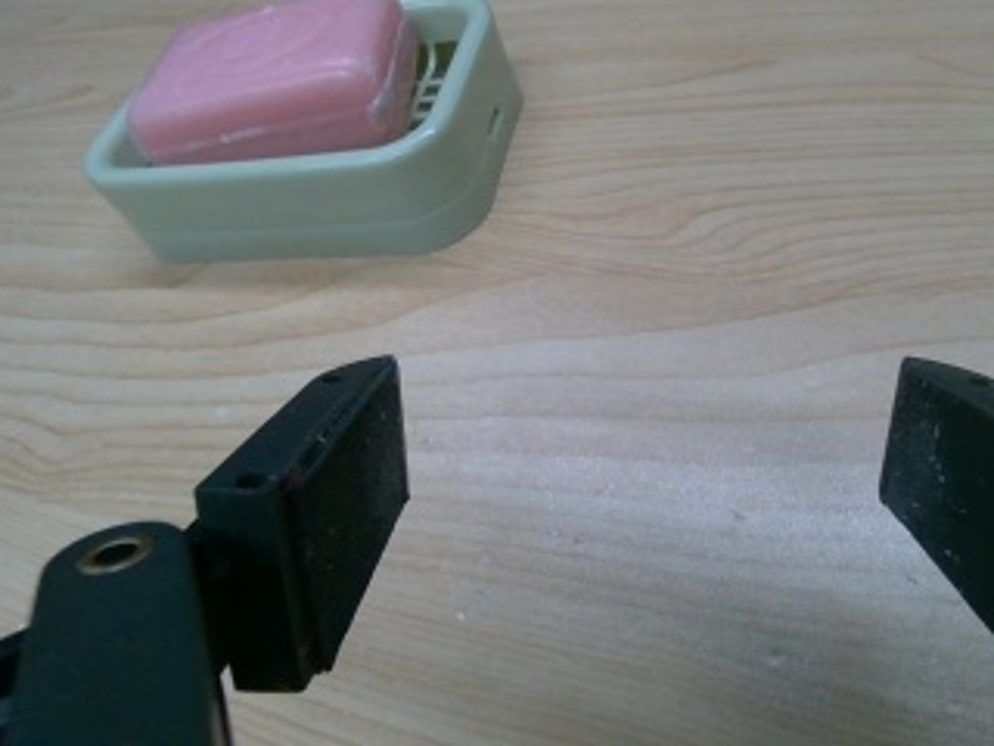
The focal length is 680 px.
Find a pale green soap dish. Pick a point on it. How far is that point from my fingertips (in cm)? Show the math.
Where the fingertips would meet: pixel (642, 412), depth ≈ 11.2 cm
Pale green soap dish: pixel (396, 197), depth ≈ 18.2 cm
Forward = object depth − fingertip depth = 18.2 − 11.2 = 7.0 cm
Right of the fingertips ≈ -6.1 cm
Down from the fingertips ≈ -5.4 cm
Distance = √(forward² + right² + down²) = √(7.0² + (-6.1)² + (-5.4)²) = 10.7 cm
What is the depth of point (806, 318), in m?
0.161
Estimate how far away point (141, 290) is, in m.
0.213
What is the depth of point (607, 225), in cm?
19.1
